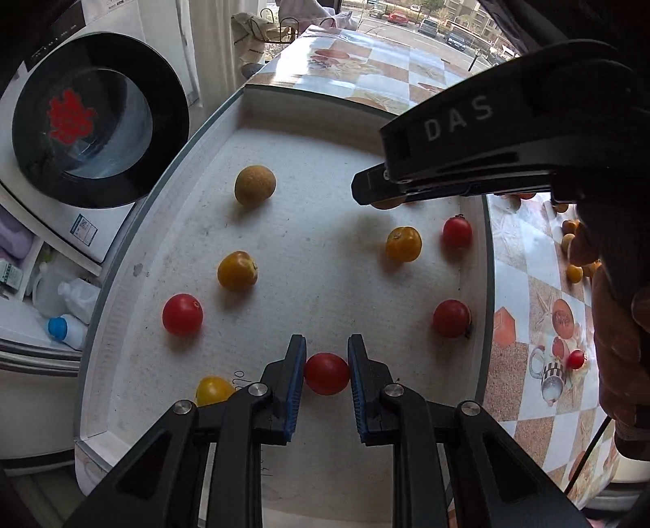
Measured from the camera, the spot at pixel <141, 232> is 117 millimetres away.
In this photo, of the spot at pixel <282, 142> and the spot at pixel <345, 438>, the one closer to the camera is the spot at pixel <345, 438>.
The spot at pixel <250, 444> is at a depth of 53 millimetres.
